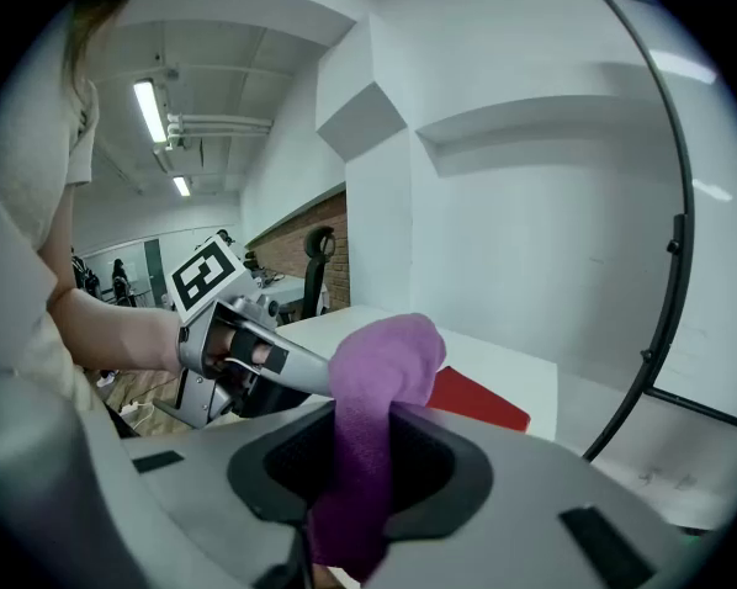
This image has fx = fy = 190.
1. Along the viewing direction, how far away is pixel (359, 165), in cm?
about 77 cm
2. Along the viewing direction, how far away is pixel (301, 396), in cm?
about 15 cm
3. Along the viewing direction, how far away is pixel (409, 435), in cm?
about 7 cm
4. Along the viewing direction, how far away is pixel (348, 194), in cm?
about 87 cm
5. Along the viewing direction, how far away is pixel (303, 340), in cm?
about 55 cm
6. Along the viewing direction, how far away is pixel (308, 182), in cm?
about 127 cm
